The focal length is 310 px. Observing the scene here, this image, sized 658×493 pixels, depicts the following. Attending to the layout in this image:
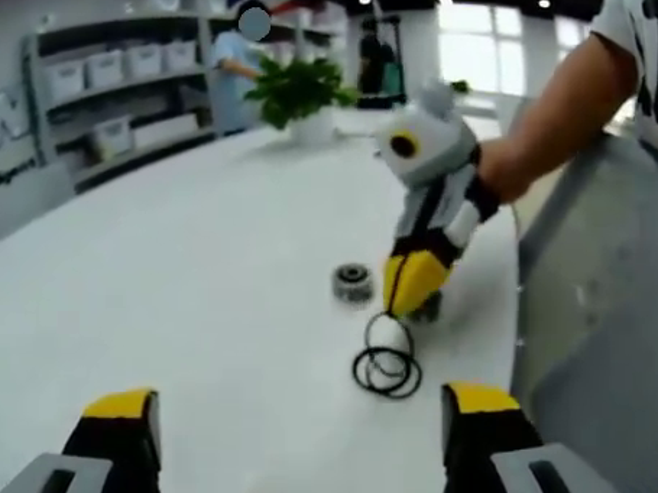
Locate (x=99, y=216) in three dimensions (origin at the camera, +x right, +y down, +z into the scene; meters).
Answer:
(-0.546, -0.075, 0.582)

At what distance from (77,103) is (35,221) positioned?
1607mm

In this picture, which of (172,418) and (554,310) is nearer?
(172,418)

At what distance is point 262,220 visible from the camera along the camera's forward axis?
0.470 m

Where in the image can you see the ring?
[382,333]

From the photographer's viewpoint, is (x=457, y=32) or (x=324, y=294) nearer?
(x=324, y=294)

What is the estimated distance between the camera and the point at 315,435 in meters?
0.174

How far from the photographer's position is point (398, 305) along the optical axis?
20.2cm

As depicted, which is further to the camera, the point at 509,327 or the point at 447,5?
the point at 447,5

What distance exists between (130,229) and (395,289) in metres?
0.502

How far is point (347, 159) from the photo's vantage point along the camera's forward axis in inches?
30.20

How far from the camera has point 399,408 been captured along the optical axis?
0.622 ft

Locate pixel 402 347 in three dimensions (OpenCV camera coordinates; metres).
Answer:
(0.062, 0.083, 0.239)

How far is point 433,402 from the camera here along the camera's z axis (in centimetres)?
19.0

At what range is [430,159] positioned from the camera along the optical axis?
238 millimetres

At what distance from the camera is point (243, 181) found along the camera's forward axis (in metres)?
0.669

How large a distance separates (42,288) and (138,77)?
2087mm

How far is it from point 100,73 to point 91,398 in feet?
7.411

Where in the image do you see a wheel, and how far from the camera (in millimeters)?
(353, 279), 294 millimeters
